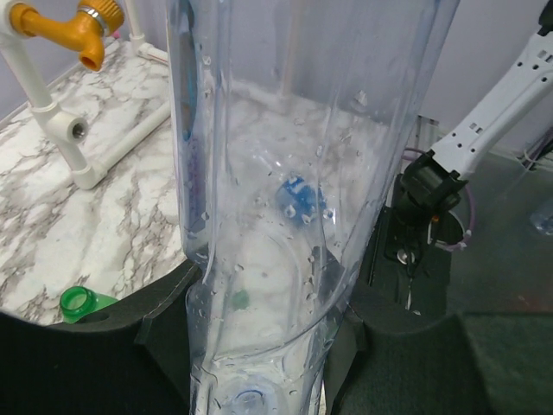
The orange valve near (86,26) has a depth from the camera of 323 mm.
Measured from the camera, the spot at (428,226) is 609 mm away.
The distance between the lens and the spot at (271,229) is 87 mm.
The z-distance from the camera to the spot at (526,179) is 721 mm.
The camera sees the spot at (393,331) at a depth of 61 mm.
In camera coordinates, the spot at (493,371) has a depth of 33 mm.
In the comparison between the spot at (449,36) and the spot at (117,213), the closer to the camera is the spot at (117,213).
